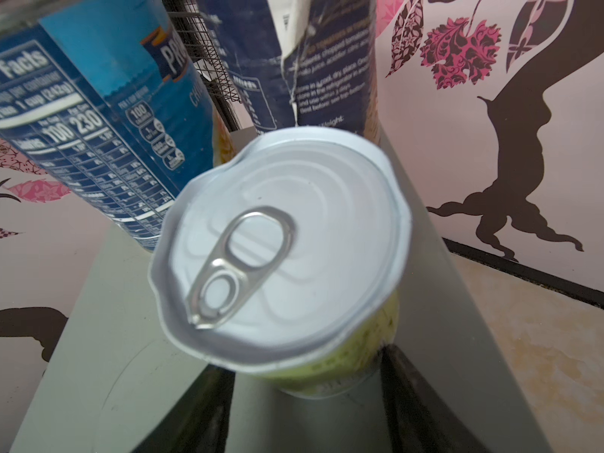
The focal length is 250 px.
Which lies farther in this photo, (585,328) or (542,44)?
(585,328)

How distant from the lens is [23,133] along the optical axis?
0.299 ft

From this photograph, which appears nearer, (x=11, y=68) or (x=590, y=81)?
(x=11, y=68)

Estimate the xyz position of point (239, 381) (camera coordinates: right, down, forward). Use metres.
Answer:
(-0.027, 0.061, 0.111)

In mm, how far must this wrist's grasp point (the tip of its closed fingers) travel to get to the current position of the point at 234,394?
36

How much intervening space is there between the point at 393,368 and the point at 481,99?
37.2 centimetres

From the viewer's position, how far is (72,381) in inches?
5.08

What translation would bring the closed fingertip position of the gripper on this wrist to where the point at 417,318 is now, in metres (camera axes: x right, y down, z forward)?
(0.048, -0.010, 0.010)

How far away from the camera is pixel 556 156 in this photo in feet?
1.055

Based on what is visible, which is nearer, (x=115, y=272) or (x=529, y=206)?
(x=115, y=272)

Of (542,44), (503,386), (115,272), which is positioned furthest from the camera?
(542,44)

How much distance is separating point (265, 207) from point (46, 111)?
8.2 centimetres

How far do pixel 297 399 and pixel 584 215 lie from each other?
48.1 cm

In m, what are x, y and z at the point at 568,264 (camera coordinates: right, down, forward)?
(0.435, 0.057, 0.409)

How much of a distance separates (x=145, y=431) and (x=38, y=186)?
1.609 ft

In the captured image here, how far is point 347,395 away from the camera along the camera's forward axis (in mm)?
99

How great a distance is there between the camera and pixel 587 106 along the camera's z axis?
271mm

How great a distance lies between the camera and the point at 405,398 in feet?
0.249

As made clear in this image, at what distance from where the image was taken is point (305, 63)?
8.7cm

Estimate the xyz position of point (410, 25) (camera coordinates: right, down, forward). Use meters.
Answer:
(0.135, -0.234, 0.302)

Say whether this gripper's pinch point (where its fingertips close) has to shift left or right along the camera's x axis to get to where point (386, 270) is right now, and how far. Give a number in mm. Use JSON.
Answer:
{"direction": "right", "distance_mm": 19}

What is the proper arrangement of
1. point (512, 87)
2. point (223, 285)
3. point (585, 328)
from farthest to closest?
point (585, 328) → point (512, 87) → point (223, 285)

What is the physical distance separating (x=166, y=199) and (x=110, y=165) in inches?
1.05

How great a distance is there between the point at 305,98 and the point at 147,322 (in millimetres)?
131

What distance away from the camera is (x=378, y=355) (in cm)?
9.2

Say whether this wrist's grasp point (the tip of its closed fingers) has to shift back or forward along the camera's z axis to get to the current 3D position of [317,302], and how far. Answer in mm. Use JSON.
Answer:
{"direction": "back", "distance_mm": 38}

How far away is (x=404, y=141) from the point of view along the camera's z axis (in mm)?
425
